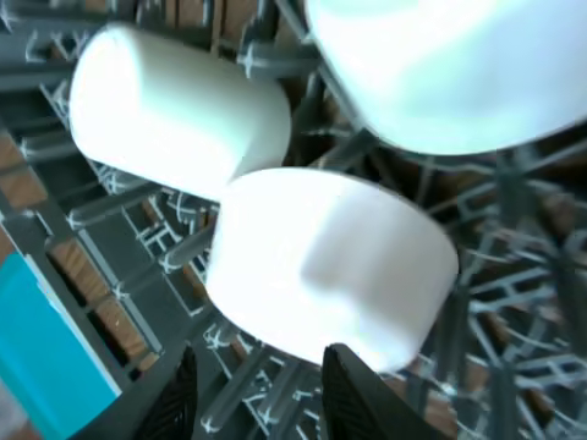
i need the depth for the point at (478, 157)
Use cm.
About 21 cm from the camera.
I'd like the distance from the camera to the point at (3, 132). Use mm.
The depth is 274 mm.
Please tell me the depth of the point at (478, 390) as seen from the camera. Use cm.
Estimated at 26 cm.
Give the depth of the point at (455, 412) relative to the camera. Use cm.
It's 26 cm away.
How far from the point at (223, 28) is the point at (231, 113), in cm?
Around 10 cm, point to point.
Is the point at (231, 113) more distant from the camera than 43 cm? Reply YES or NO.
NO.
